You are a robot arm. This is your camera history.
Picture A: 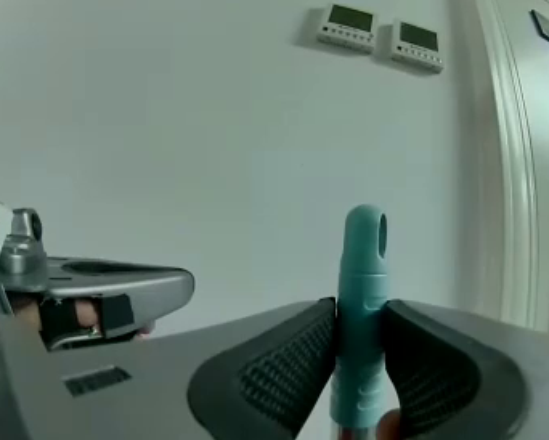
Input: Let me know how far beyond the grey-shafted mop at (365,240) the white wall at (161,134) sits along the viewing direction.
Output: ~20.2 cm
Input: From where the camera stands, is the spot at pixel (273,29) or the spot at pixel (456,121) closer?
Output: the spot at pixel (456,121)
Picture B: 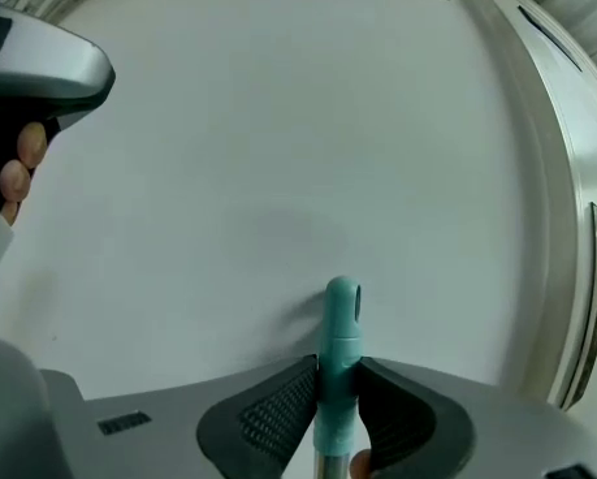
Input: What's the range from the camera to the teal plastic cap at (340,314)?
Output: ~9.2 cm
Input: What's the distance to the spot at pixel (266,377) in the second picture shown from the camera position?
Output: ~7.4 cm
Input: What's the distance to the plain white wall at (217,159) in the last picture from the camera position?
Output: ~12.6 cm
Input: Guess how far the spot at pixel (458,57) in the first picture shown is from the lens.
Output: ~26.9 cm
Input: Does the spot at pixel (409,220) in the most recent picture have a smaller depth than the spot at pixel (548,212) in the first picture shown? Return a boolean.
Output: true
